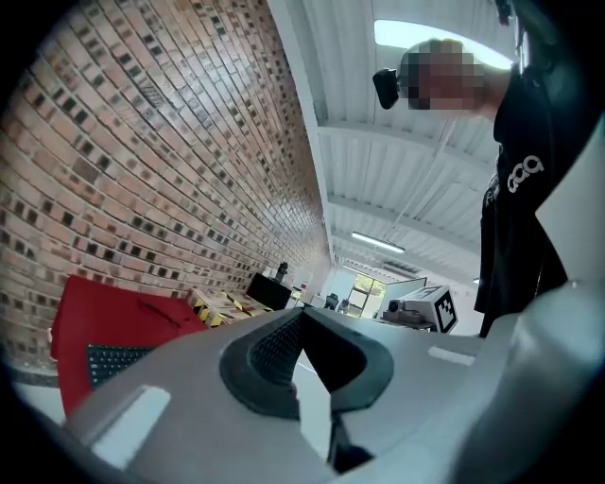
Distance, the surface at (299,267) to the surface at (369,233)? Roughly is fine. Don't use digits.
two hundred twenty-seven centimetres
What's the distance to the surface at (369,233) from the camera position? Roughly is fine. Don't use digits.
three hundred sixty-three centimetres
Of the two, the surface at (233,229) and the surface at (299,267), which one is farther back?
the surface at (299,267)
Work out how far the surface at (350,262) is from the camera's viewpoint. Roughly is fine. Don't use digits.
five hundred fifty-one centimetres
